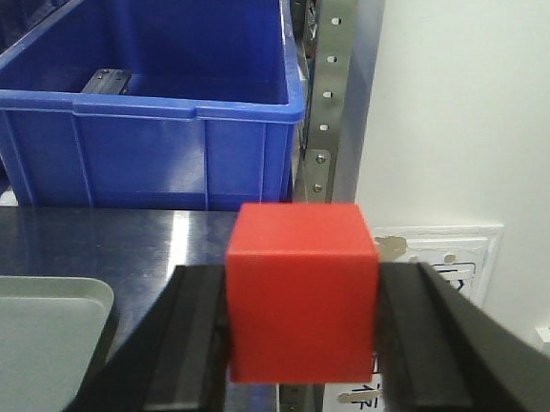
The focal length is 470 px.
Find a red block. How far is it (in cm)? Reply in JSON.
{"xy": [303, 260], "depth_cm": 9.7}
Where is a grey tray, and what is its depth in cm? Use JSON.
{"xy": [50, 319], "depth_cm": 38.8}
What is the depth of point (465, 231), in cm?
88.2
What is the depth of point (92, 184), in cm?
54.9
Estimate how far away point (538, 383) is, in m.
0.065
